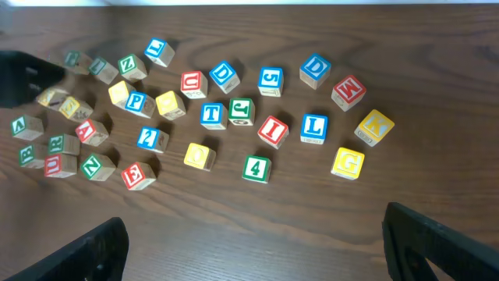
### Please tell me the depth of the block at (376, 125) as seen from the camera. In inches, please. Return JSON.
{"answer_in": 11.9}

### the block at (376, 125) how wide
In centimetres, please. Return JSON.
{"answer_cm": 3.8}

